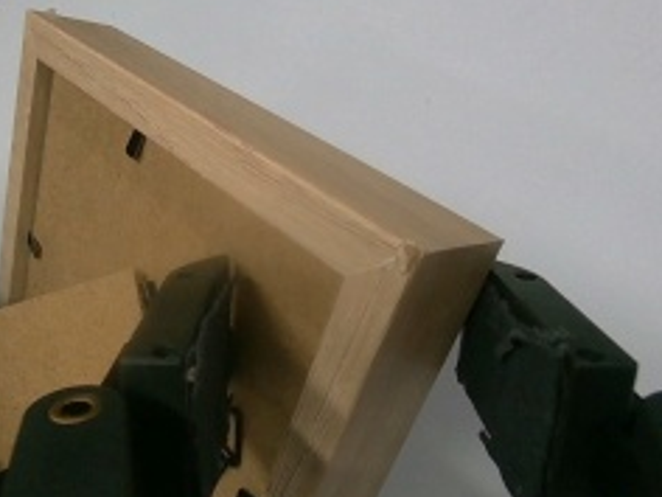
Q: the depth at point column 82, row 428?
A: Somewhere near 63 mm.
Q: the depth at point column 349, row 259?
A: Somewhere near 81 mm.
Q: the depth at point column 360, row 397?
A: Somewhere near 79 mm.
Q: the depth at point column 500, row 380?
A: Somewhere near 87 mm.
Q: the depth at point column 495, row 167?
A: Somewhere near 225 mm.
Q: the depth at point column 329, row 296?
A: Somewhere near 87 mm.
